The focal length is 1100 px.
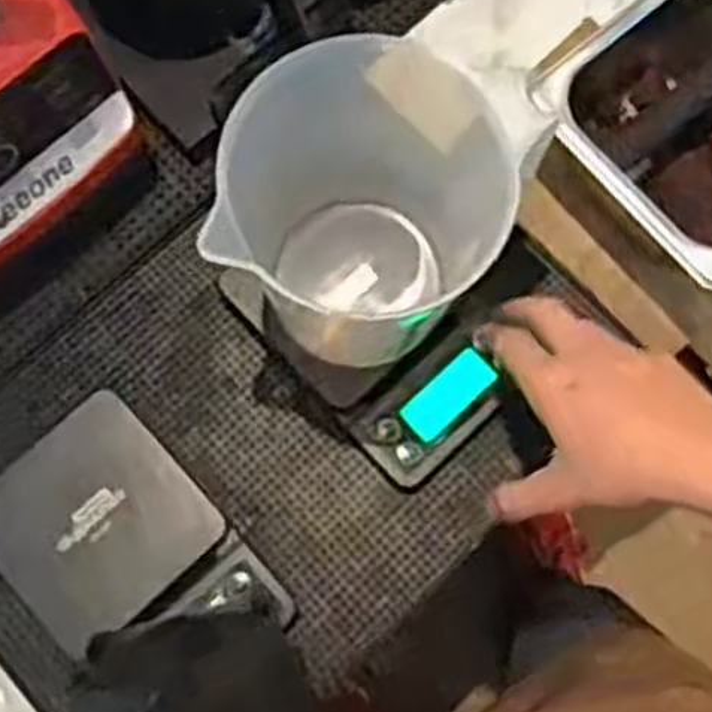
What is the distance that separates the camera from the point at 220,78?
0.764 m

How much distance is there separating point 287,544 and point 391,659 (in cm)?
9.8

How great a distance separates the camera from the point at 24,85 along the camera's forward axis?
24.72 inches

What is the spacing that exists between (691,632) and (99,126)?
45.27 inches

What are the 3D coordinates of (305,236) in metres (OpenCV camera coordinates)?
(-0.034, -0.080, 0.731)

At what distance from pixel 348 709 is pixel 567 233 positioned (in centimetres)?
34.6

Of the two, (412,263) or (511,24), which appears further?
(511,24)

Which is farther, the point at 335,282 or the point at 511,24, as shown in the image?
the point at 511,24

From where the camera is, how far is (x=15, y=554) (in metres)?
0.687

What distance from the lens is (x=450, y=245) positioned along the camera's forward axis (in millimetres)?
730

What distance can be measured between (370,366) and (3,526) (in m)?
0.252

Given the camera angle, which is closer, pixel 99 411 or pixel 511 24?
pixel 99 411

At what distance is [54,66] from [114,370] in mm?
215

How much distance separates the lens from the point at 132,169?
0.754m

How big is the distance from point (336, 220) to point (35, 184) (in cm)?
19.7

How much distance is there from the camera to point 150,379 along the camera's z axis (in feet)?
2.439

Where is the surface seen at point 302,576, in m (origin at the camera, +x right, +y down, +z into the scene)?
(-0.035, 0.141, 0.723)

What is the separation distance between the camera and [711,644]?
4.955 ft

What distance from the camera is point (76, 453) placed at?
2.294 ft

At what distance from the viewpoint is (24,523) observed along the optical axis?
690mm

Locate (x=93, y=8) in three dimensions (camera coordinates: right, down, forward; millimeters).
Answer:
(-183, -242, 744)
